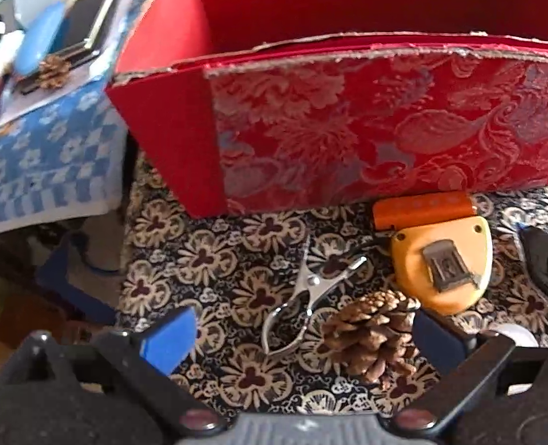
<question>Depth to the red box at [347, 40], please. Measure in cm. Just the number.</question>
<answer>13.4</answer>
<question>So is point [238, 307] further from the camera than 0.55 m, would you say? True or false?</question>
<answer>false</answer>
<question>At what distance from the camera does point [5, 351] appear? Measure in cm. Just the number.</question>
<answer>83.7</answer>
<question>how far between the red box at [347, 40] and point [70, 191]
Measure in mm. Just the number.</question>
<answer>289</answer>
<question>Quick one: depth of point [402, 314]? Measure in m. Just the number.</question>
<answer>0.160</answer>
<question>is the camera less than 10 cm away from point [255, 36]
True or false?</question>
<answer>false</answer>
